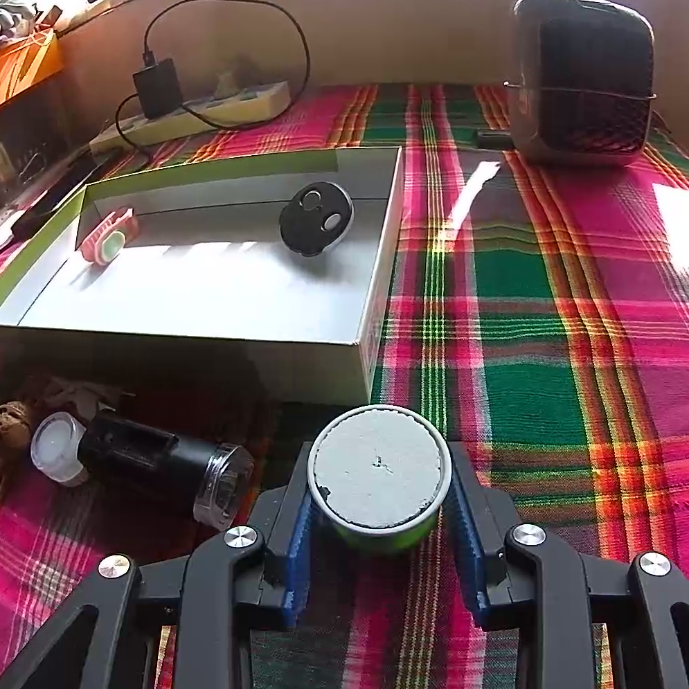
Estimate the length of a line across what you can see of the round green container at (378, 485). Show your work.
Physical span ≈ 3.4 cm
Edge pixels: (309, 451), (444, 500)
Span in pixels = √((444 − 309)² + (500 − 451)²) = 144 px
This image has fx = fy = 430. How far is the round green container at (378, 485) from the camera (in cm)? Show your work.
Depth = focal length × physical span ÷ span in pixels = 430 × 3.4 ÷ 144 = 10.2 cm
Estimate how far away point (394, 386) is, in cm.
16.0
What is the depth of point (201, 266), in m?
0.218
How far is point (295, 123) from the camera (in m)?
0.370
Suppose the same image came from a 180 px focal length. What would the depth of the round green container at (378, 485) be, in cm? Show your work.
Depth = focal length × physical span ÷ span in pixels = 180 × 3.4 ÷ 144 = 4.2 cm
